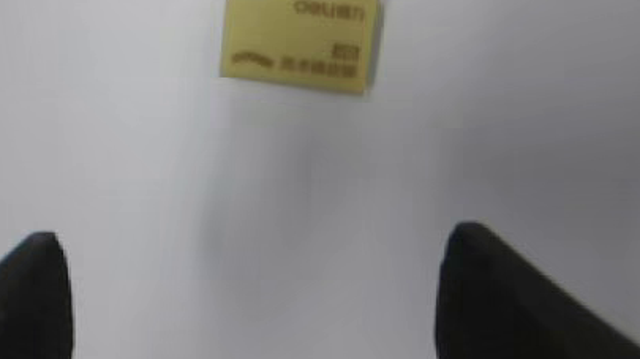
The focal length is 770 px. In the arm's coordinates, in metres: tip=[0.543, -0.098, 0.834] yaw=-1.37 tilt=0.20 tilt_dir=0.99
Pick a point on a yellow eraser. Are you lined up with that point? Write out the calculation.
Yellow eraser: at (294, 34)
Going straight down, the gripper lands at: (289, 162)
Offset right in the image ≈ 0.002 m
Offset up in the image ≈ 0.032 m
Image right, in the arm's axes = (cos(yaw), sin(yaw)) = (cos(-1.37), sin(-1.37)) = (0.199, -0.980)
Image up, in the arm's axes = (-sin(yaw), cos(yaw)) = (0.980, 0.199)
Move = offset right × image right + offset up × image up = 0.002 × (0.199, -0.980) + 0.032 × (0.980, 0.199) = (0.032, 0.004) m
Target = tip + move = (0.543, -0.098) + (0.032, 0.004) = (0.575, -0.094) m
Distance to move = √(0.032² + 0.004²) = 0.032 m
Lined up (within 0.02 m)? 0.032 ≥ 0.02, so no
